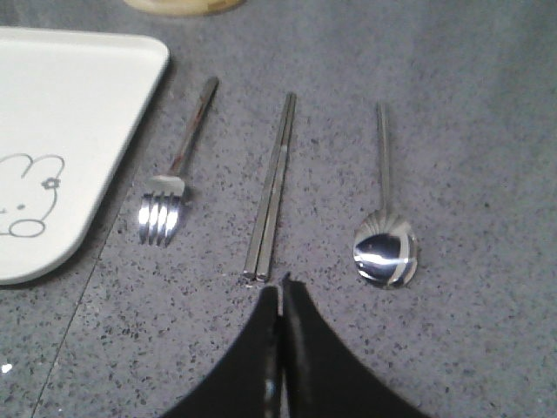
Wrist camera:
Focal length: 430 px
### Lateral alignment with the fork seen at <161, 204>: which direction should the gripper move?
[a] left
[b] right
a

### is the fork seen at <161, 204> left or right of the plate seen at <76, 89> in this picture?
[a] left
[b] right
b

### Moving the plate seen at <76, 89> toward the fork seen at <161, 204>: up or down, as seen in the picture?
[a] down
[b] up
a

